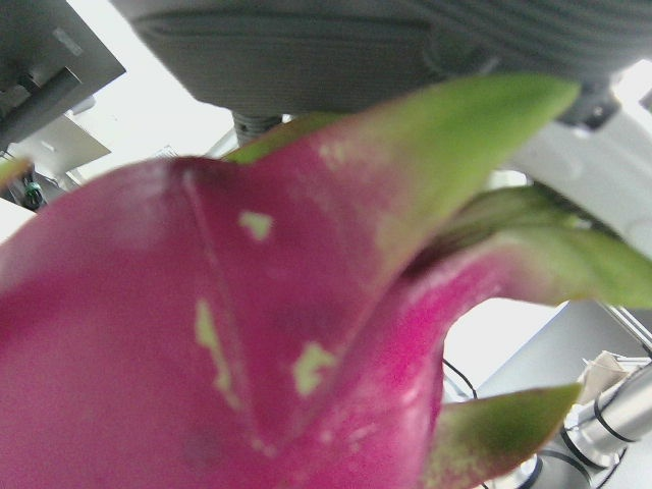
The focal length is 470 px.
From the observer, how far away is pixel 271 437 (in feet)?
0.255

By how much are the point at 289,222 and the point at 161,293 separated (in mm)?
25

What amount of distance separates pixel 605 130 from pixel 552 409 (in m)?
0.081

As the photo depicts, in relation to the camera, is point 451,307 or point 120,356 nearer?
point 120,356

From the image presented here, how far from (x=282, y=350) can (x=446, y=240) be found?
0.043m

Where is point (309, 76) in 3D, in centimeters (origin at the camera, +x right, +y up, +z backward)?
(-0.4, 3.2, -9.1)

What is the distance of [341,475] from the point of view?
0.085m

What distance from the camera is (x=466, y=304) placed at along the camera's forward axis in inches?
3.96

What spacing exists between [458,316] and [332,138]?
4.7cm

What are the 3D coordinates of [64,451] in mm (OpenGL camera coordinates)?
(-42, -34, -75)

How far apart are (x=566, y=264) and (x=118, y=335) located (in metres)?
0.089

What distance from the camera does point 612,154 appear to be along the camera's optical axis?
8.3cm

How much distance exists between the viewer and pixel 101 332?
0.078m

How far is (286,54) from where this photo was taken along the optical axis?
8.5 cm

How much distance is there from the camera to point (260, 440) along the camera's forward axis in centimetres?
7.7

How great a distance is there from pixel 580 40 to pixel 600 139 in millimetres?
21

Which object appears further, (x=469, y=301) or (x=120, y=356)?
(x=469, y=301)

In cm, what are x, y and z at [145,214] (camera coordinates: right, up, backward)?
(-3.2, 0.5, -8.1)

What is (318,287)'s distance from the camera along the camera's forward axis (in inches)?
3.31

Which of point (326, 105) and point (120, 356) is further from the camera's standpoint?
point (326, 105)

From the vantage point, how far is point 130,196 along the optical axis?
8.5cm
